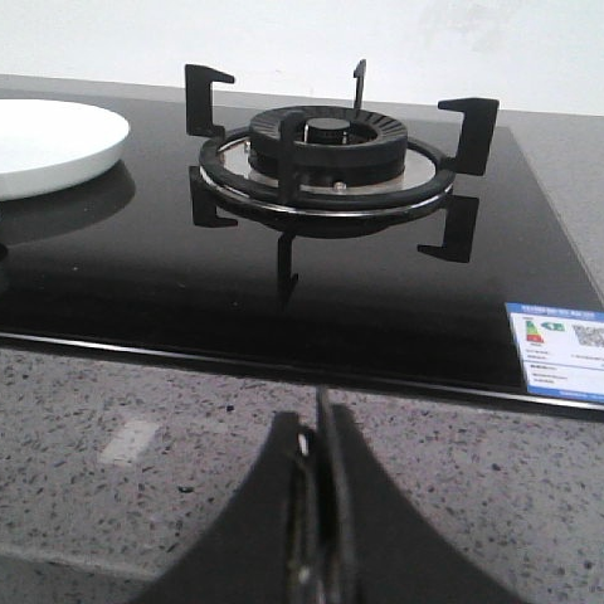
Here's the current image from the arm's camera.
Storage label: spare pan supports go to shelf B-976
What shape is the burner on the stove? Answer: Round, like a ring
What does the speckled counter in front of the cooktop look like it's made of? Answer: It looks like speckled stone, such as granite.
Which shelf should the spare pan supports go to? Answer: Shelf B-976
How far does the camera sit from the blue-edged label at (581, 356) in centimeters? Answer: 24.9
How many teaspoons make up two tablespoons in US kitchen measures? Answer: Six teaspoons
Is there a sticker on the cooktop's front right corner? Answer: Yes, a blue and white sticker is on that corner.
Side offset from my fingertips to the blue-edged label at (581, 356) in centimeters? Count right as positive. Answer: 10.8
